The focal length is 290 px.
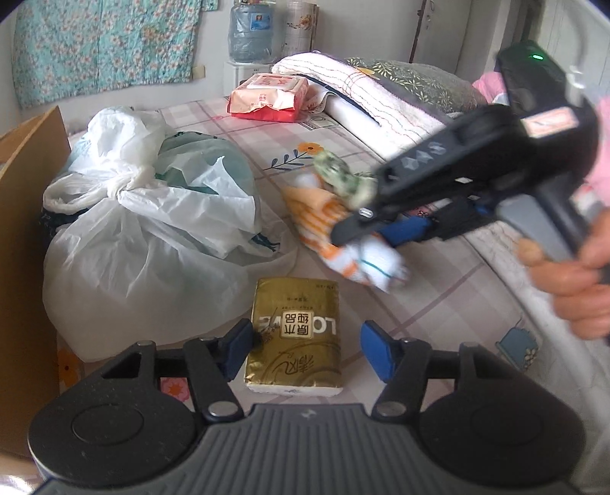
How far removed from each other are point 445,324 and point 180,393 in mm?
195

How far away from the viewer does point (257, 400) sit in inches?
6.12

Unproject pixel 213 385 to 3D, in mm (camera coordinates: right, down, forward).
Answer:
(-26, 34, 70)

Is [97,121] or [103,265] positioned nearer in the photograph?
[103,265]

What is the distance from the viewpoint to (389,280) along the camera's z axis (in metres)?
0.189

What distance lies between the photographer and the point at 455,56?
2020mm

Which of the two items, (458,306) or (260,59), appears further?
(260,59)

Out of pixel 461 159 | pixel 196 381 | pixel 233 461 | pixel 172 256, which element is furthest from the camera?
pixel 172 256

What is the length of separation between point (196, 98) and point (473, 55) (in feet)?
8.937

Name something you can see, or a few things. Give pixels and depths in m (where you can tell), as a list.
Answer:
- checked bedsheet [438, 304]: 0.215 m
- water jug [251, 30]
- pillow [381, 95]: 0.385 m
- wooden board [27, 228]
- towel [324, 213]: 0.208 m
- red-and-white pack [266, 97]: 0.395 m

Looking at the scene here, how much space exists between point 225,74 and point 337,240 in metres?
1.782

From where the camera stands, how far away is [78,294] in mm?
120

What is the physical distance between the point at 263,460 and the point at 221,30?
1.960m

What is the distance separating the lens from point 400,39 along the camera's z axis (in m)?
1.737

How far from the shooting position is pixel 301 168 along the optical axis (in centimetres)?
33.0

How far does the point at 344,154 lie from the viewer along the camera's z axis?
1.195ft

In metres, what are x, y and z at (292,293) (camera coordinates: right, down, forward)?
(-0.010, 0.020, 0.177)

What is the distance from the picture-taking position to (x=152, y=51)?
3.768 feet
